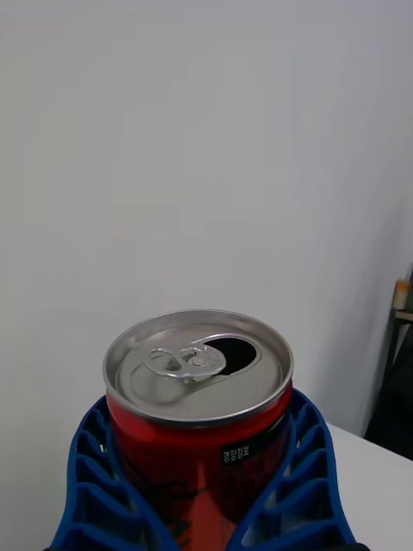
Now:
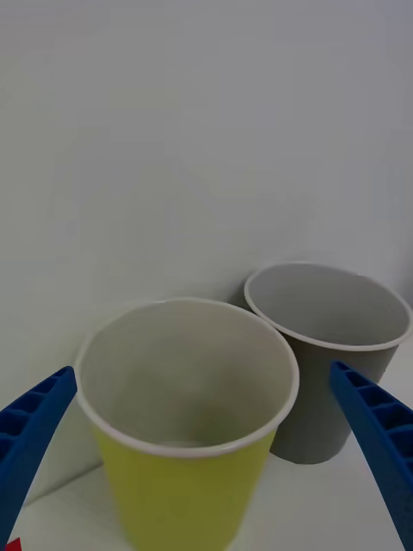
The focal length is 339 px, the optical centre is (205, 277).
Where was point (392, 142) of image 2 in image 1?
[265, 256]
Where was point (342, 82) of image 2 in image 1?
[165, 210]
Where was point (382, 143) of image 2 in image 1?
[252, 263]
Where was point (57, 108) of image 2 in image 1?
out of view
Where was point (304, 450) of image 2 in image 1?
out of view
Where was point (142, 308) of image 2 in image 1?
out of view
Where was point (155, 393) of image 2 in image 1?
out of view
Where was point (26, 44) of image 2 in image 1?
out of view
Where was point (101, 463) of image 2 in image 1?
out of view
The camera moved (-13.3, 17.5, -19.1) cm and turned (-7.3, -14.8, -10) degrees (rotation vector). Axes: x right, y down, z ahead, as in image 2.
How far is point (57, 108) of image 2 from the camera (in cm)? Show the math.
Match in image 1: out of view, so can't triangulate
Estimated depth ~ 27.0 cm
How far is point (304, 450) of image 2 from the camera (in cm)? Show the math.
Match in image 1: out of view, so can't triangulate
Estimated depth ~ 45.5 cm
